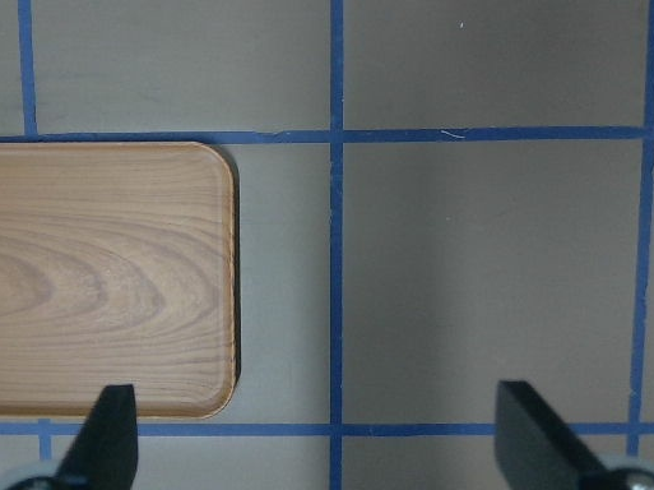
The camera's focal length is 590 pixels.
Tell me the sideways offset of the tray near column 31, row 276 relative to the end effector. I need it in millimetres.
206 millimetres left, approximately.

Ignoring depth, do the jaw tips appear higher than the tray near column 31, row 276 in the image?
No.

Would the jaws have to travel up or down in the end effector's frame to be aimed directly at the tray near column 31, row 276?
You'd move down.

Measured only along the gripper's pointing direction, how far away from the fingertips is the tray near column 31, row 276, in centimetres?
That'd be 31.7 centimetres.

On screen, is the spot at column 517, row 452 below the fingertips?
Yes.

